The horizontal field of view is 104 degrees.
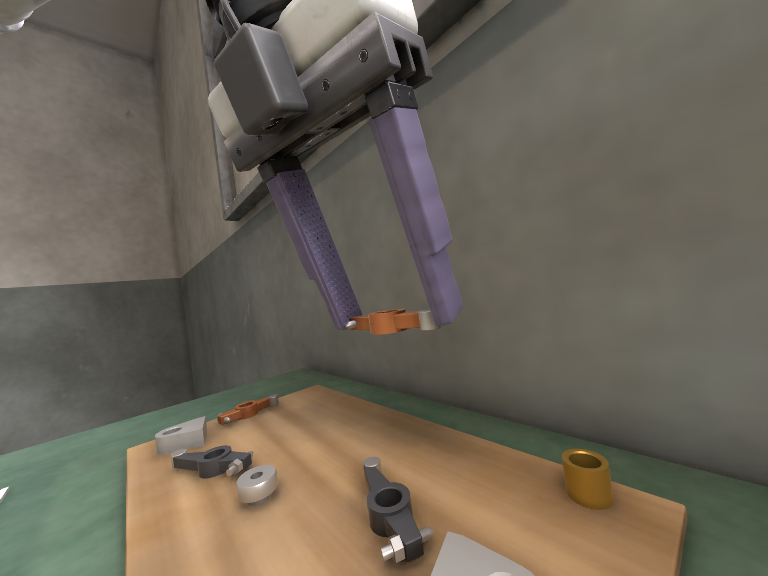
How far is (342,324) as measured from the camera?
0.228 meters

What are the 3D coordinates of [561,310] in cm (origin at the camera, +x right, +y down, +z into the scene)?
(16.0, 2.0, 26.9)

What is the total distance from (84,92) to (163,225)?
833 mm

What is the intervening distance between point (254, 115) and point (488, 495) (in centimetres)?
25.9

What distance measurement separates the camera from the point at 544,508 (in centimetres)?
17.7

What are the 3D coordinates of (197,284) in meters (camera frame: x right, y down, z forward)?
(-0.975, -0.018, 1.563)

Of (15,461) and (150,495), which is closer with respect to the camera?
(150,495)

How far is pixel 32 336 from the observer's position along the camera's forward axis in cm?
154.7

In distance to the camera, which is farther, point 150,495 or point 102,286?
point 102,286

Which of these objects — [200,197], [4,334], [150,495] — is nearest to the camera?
[150,495]

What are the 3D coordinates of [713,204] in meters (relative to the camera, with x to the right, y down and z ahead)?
(0.215, -0.054, 0.195)

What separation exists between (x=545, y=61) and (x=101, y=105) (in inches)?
101.21

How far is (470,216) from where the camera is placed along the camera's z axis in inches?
12.95

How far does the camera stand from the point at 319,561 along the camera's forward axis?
16.1cm

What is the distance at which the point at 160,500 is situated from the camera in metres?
0.233

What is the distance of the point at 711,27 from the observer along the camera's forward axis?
7.44 inches

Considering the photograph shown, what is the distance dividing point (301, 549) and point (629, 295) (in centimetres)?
28.4

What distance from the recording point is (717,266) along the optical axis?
0.644ft

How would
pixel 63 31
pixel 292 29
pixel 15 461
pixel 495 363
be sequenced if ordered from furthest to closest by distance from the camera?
pixel 63 31
pixel 15 461
pixel 495 363
pixel 292 29

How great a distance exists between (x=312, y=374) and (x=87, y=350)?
186.8 centimetres

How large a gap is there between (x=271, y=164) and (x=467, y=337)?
26.6 centimetres

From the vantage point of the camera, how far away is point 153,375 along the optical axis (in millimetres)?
1851

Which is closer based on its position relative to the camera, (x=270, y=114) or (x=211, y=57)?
(x=270, y=114)
